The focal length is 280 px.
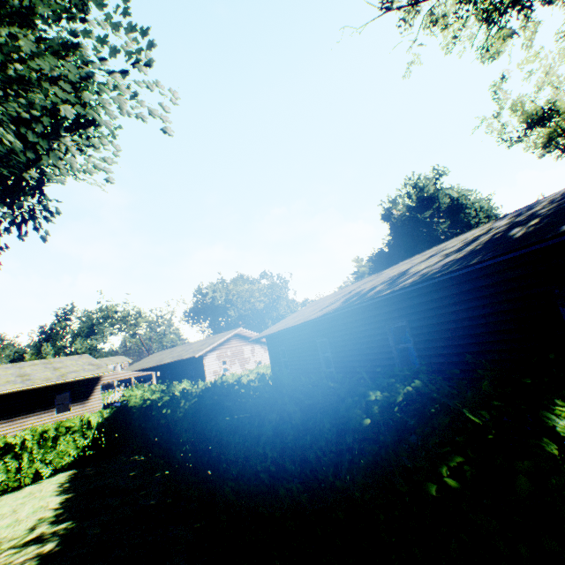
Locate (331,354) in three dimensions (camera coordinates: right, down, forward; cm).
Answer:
(237, 348, 1365)

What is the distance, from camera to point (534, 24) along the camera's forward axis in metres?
15.5

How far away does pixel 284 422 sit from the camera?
3.36m

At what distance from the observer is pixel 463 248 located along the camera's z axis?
8.78 metres

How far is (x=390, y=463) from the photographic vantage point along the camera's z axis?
2.42 m

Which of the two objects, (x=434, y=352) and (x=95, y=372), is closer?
(x=434, y=352)

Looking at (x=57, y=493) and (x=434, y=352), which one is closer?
(x=434, y=352)

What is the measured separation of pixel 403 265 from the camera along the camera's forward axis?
13500 mm

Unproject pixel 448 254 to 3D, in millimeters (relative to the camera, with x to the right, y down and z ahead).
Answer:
(5421, -906, 9203)

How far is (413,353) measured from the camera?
13094 mm

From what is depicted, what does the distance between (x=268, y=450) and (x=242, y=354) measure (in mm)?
30507

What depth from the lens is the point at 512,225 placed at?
26.6 ft

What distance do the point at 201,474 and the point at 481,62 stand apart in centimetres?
2515

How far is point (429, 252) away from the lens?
42.9 feet

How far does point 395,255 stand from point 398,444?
195 ft

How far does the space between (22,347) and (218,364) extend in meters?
79.2

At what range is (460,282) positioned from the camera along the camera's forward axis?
25.6ft

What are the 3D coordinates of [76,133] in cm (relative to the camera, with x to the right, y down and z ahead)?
(-862, -622, 1181)

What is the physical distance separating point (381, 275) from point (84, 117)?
48.1ft

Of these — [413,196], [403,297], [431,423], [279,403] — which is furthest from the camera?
[413,196]

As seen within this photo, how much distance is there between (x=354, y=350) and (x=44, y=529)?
37.2ft

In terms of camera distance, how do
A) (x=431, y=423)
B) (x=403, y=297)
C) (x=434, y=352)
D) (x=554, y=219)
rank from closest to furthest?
(x=431, y=423) < (x=554, y=219) < (x=434, y=352) < (x=403, y=297)

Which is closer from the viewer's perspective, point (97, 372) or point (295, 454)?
point (295, 454)
